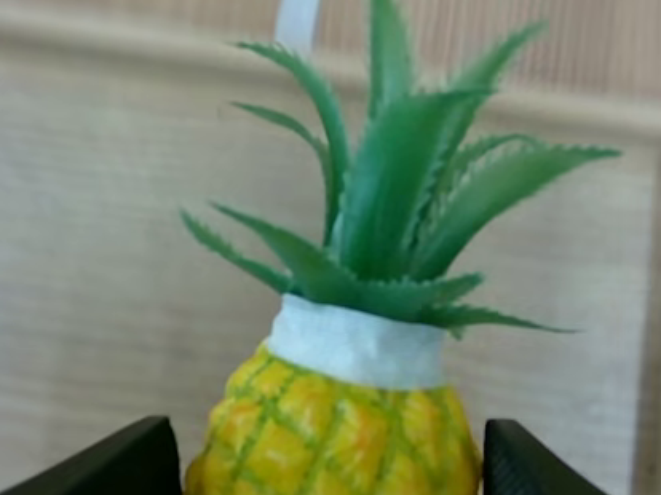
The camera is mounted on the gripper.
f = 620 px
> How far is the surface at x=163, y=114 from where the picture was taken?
19.0 centimetres
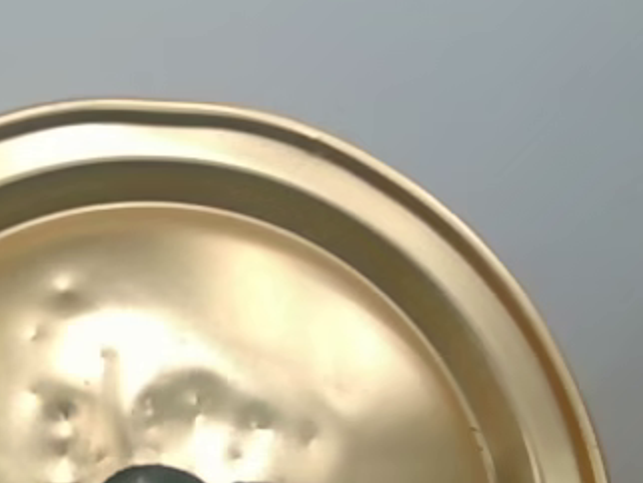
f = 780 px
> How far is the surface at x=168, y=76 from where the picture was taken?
30.2 centimetres
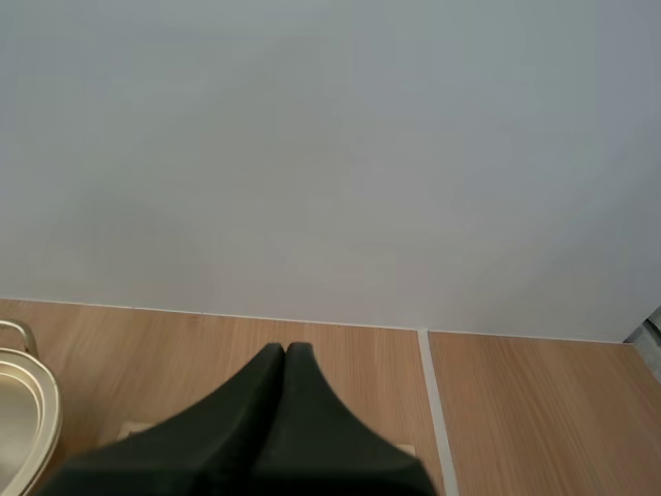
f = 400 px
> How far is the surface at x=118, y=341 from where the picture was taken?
43.9 centimetres
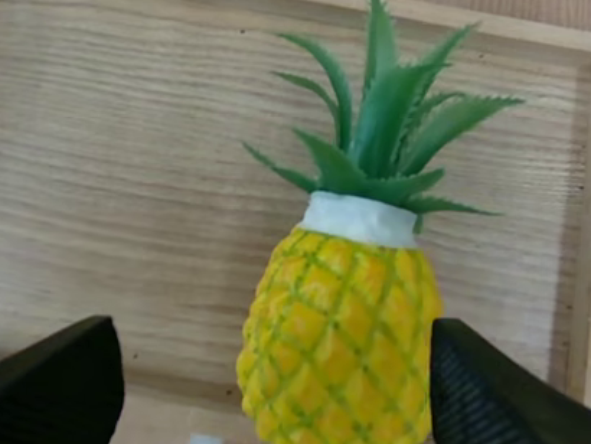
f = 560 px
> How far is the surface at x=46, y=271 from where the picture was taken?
20.5 centimetres
